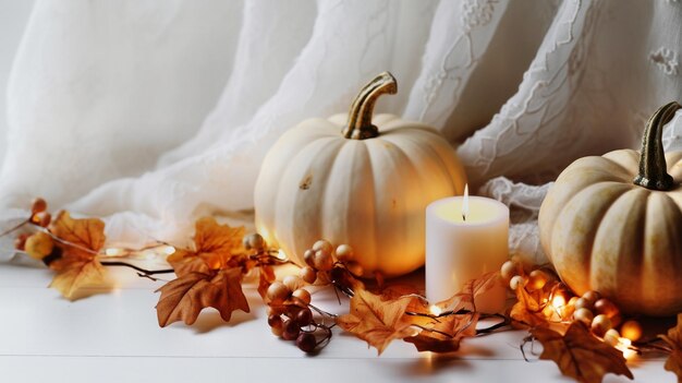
Measured across, the white pillar candle located at [465, 247] comes to 70 millimeters.
Measured end to end, the brown pumpkin stem located at [656, 151] is approximately 68 millimeters.
As far as I can tell, the brown oak leaf located at [202, 296] is 1041 millimeters from the camera.
